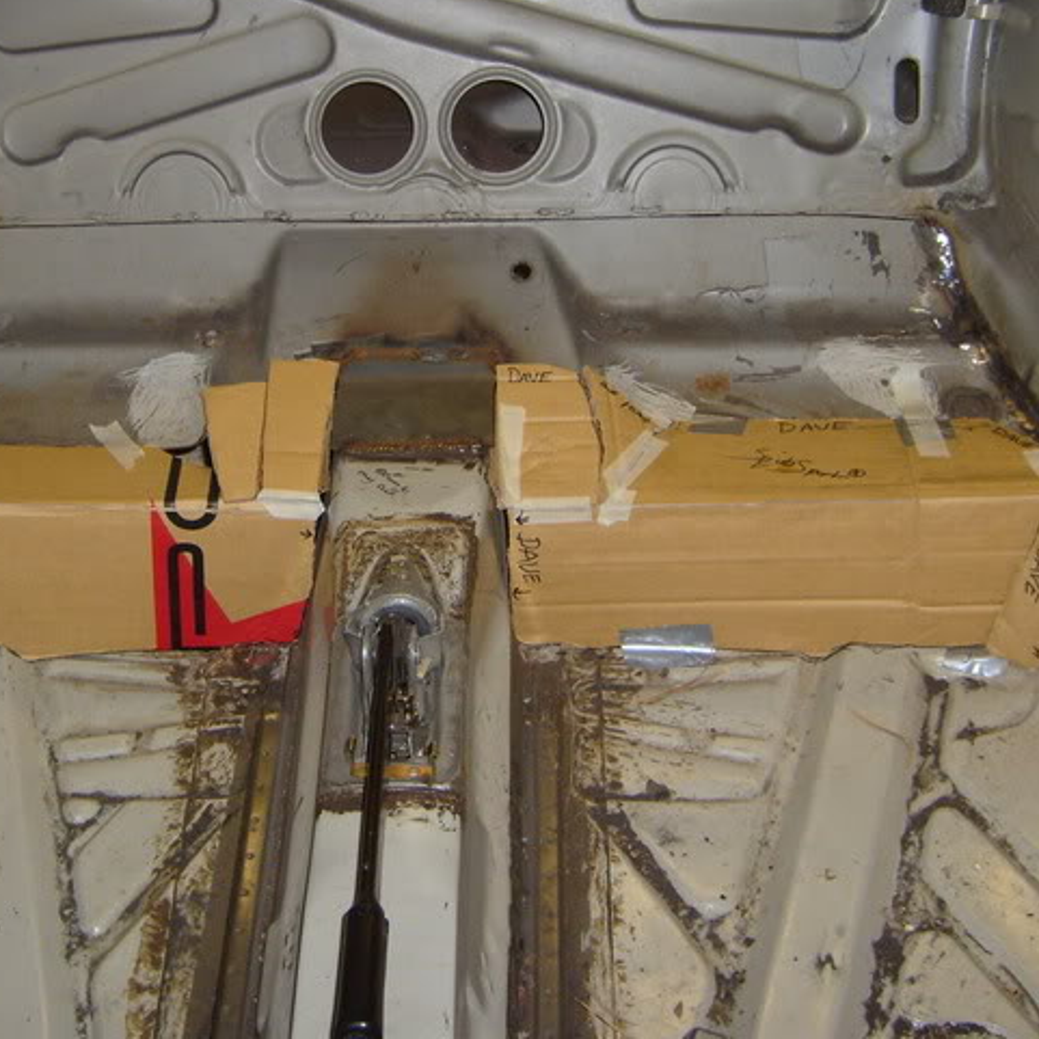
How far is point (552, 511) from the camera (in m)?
1.39
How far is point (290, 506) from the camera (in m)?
1.39
